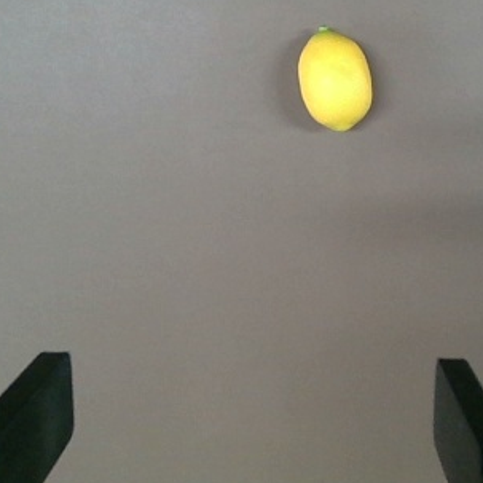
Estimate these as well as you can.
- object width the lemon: 6 cm
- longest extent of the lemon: 9 cm
